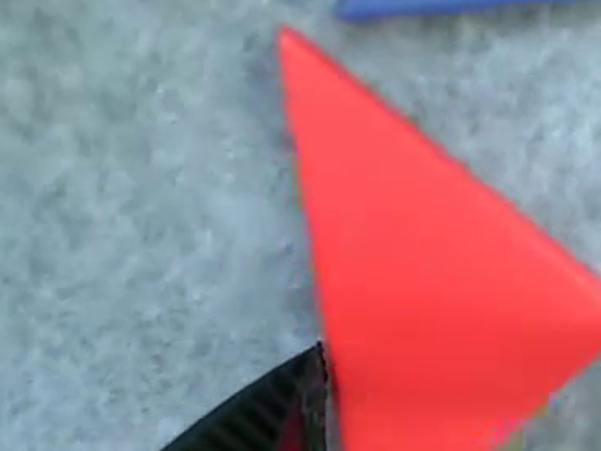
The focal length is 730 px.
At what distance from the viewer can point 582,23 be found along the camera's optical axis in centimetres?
10.1

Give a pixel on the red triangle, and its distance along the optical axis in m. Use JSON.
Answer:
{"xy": [440, 302], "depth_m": 0.109}

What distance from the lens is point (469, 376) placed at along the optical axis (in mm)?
112

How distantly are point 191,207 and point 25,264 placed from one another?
0.030m

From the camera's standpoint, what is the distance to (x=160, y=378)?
0.130m

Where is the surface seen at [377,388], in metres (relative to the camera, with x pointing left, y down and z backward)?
(-0.012, 0.026, -0.116)

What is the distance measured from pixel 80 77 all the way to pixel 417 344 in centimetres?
6.3

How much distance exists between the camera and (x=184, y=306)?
0.124m

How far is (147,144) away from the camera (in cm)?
11.4

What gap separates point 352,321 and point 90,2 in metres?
0.059

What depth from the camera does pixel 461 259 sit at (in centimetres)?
10.6

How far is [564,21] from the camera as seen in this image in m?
0.101

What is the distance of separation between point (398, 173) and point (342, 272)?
1.7 centimetres

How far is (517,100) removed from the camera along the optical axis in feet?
0.348

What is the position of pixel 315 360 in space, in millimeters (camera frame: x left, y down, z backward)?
(-2, 22, -117)
